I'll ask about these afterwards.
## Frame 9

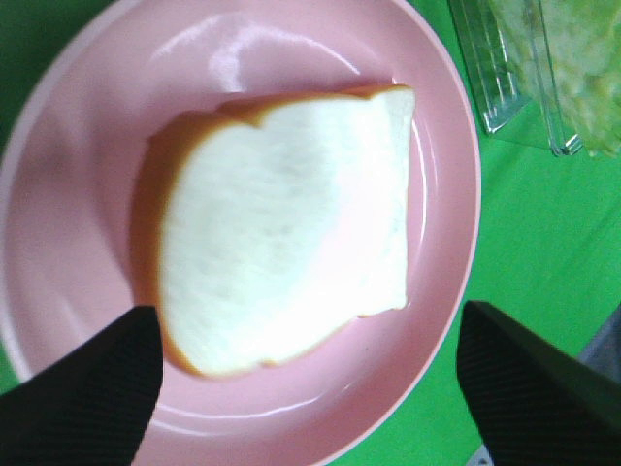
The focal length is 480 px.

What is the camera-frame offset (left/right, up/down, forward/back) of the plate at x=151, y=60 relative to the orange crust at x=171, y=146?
left by 4 mm; up by 27 mm; back by 7 mm
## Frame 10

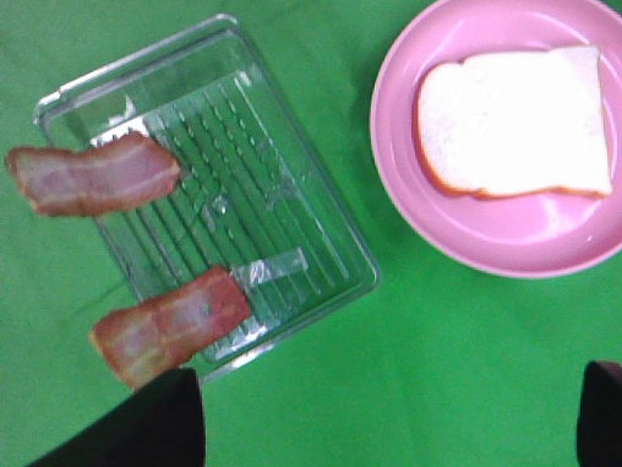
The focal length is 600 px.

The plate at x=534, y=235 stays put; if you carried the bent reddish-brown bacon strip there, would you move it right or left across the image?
right
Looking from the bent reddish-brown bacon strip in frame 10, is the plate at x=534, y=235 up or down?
up
